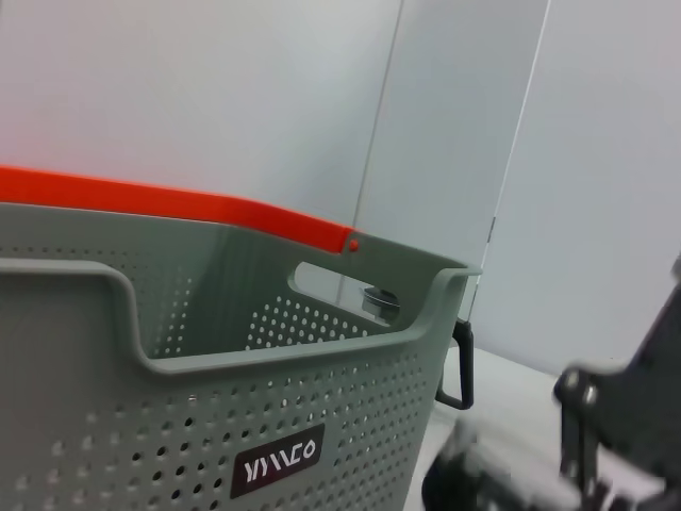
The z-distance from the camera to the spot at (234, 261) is 0.562 m.
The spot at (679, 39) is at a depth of 0.874 m.
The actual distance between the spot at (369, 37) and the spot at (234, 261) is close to 0.287 m.
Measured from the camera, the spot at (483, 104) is 0.890 m away.
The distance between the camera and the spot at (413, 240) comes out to 0.849 m.
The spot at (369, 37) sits 0.677 m from the camera.
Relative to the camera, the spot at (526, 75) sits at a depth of 0.958 m.
